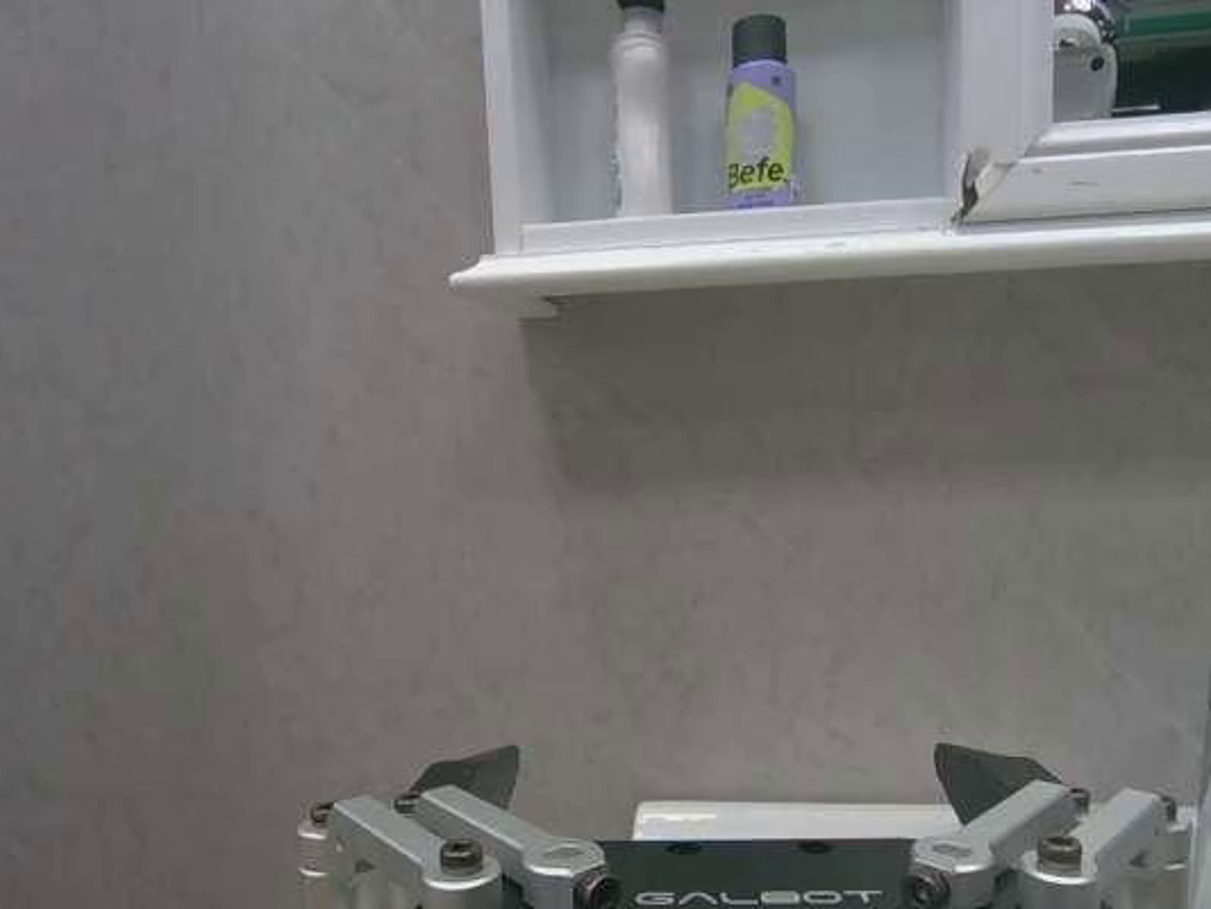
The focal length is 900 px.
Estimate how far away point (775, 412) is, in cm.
63.7
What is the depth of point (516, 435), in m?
0.67
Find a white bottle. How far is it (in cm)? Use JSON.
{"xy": [641, 51], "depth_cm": 55.7}
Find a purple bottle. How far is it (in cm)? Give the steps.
Location: (762, 180)
Edge pixels: (728, 112), (794, 110)
Apparent size = √((794 - 728)² + (112 - 110)²) = 66 px
True size ≈ 4.0 cm
Depth = focal length × true size / apparent size = 900 × 4.0 / 66 = 54.5 cm
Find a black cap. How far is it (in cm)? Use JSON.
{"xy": [757, 35], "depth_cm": 54.4}
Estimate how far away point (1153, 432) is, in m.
0.60
